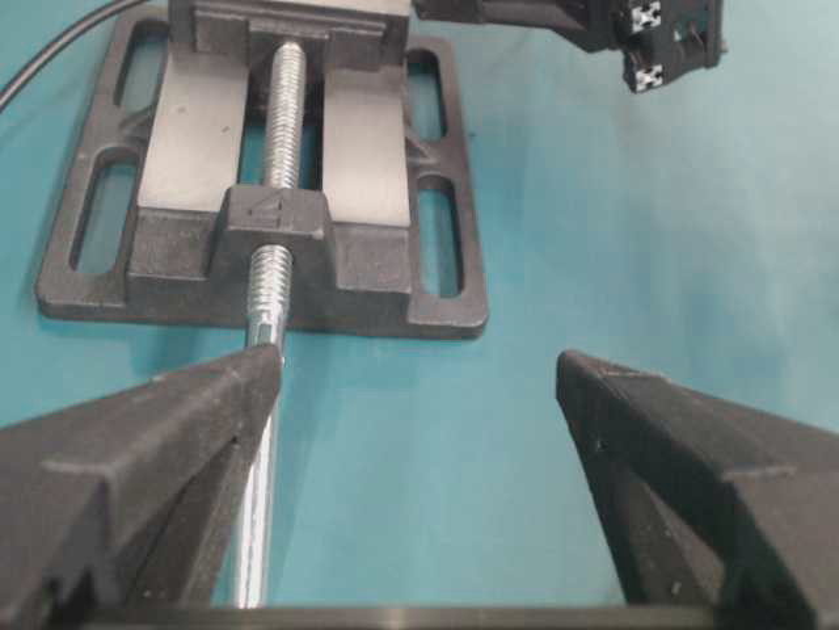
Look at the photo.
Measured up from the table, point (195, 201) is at 30 mm.
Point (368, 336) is 0 mm above the table.
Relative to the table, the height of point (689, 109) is 0 mm.
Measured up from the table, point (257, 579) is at 30 mm.
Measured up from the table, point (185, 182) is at 30 mm.
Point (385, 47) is 39 mm above the table.
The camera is 265 mm above the table.
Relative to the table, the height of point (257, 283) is 47 mm.
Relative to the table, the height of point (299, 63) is 42 mm.
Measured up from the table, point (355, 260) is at 29 mm.
